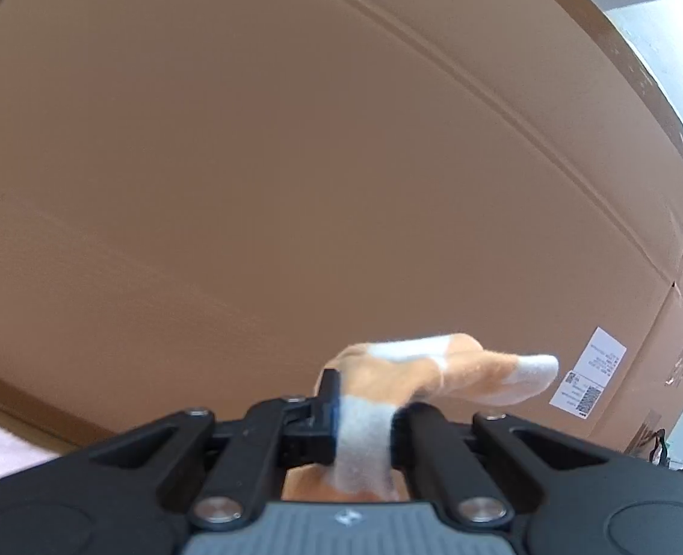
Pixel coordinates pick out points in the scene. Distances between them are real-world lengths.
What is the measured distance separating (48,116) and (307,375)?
251mm

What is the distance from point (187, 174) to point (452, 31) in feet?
0.686

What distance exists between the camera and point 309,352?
31.4 centimetres

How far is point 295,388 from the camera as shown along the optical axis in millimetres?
320

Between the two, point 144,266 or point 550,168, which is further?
point 550,168

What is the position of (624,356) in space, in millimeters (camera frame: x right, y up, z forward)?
(312, -88, 420)

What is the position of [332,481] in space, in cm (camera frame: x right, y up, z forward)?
(-0.2, -5.1, 10.3)

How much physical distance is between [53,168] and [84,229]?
4.5 cm

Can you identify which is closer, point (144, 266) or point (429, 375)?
point (429, 375)

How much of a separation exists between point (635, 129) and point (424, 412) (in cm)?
40.7

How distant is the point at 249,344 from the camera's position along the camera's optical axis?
30.1 centimetres

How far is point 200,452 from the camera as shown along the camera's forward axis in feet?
0.283

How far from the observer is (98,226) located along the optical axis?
25.1cm

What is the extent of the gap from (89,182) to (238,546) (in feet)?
0.835

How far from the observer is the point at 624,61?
33.8 centimetres

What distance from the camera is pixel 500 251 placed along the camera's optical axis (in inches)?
13.08

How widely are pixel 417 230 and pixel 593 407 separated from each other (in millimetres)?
309

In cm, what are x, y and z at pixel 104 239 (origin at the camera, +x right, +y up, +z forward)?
(-14.9, 2.3, 25.4)

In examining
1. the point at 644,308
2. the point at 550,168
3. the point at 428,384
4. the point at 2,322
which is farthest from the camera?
the point at 644,308

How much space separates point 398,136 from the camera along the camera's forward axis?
288 millimetres

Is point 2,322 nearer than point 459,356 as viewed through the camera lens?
No

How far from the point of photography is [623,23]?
1105mm

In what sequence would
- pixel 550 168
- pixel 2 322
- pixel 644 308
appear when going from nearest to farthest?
pixel 2 322 → pixel 550 168 → pixel 644 308
